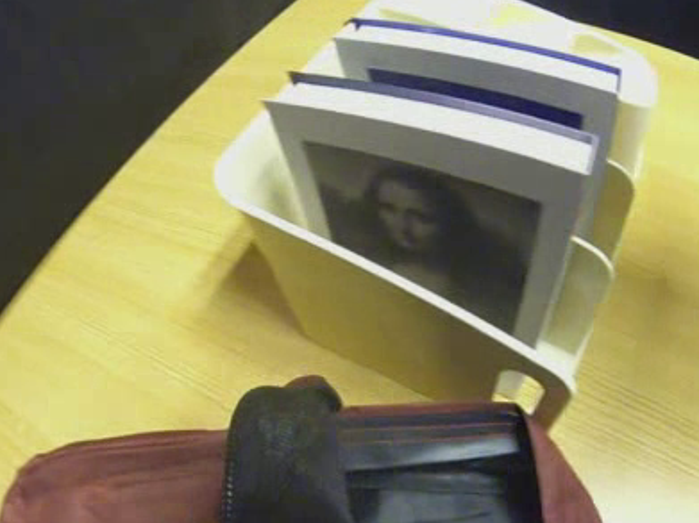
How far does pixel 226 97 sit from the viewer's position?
0.696 m

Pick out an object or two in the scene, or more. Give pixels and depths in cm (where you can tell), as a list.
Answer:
- black band (277, 447)
- wooden table (93, 268): 54.4 cm
- cream bookshelf (344, 302): 36.6 cm

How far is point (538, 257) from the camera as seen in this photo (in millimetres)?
279

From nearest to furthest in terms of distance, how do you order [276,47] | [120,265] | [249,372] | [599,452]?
1. [599,452]
2. [249,372]
3. [120,265]
4. [276,47]

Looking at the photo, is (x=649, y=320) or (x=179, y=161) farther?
(x=179, y=161)

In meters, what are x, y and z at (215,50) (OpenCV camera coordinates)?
(-0.149, -0.320, 0.696)

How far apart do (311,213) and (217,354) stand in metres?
0.188

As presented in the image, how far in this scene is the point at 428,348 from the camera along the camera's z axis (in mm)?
353

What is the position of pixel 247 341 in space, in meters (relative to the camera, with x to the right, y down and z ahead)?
(-0.087, 0.078, 0.477)

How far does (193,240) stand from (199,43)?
30.5 centimetres

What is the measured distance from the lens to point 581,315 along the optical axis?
37.6cm

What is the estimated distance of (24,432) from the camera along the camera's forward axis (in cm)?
43.3

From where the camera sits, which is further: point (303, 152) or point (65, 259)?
point (65, 259)

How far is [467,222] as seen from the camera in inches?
11.38

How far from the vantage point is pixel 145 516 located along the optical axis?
0.305 meters

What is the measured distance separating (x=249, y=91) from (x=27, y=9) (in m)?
0.342

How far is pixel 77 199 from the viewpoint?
0.563 m

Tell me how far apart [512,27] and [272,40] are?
422 mm
